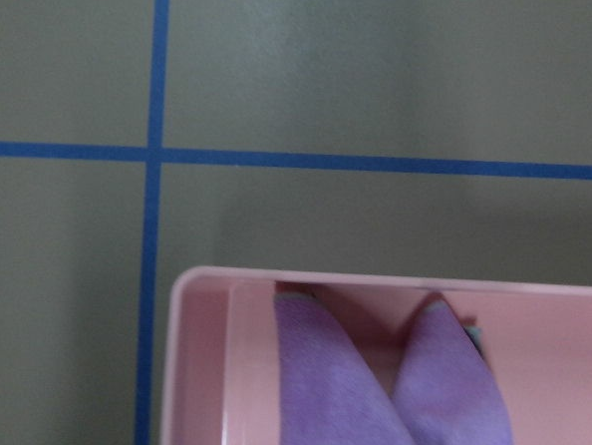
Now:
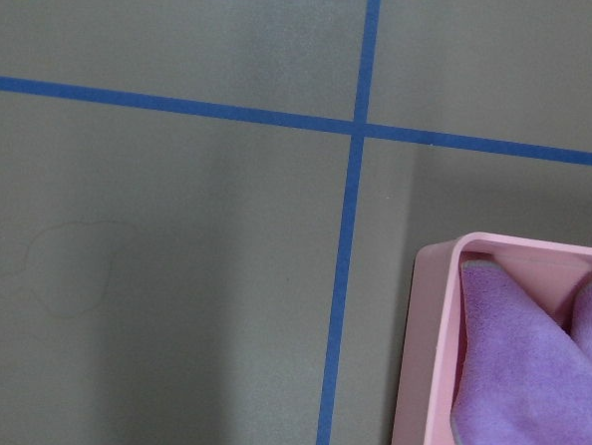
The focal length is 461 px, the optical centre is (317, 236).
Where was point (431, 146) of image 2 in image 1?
[236, 166]
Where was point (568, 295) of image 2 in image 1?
[408, 323]
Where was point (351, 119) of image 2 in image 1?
[145, 144]
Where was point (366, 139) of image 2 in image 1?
[163, 165]
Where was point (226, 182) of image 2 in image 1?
[11, 225]
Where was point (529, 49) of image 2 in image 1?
[341, 50]
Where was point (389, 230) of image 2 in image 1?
[196, 264]
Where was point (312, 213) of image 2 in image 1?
[108, 251]
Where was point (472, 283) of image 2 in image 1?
[280, 319]
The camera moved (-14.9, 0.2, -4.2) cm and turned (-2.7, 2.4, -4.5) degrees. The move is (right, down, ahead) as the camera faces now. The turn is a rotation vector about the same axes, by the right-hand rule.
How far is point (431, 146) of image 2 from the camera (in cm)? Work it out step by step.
Same point in image 1: (236, 166)
Lens distortion: small
Corrected for the turn = (236, 166) rotated by (2.7, -2.4, 4.5) degrees = (222, 136)
Disparity in x = 222 - 431 = -209 px
Pixels from centre = 222 - 317 = -95 px
Depth = (focal length · move right - pixels from centre · move ahead) / disparity = (461 · (-14.9) - (-95) · (-4.2)) / (-209) = (-6868.9 - 399) / (-209) = -7267.9 / (-209) = 34.8 cm
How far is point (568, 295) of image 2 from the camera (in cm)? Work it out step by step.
Same point in image 1: (408, 323)
Lens distortion: small
Corrected for the turn = (408, 323) rotated by (2.7, -2.4, 4.5) degrees = (381, 306)
Disparity in x = 381 - 568 = -187 px
Pixels from centre = 381 - 317 = 64 px
Depth = (focal length · move right - pixels from centre · move ahead) / disparity = (461 · (-14.9) - 64 · (-4.2)) / (-187) = (-6868.9 - (-268.8)) / (-187) = -6600.1 / (-187) = 35.3 cm
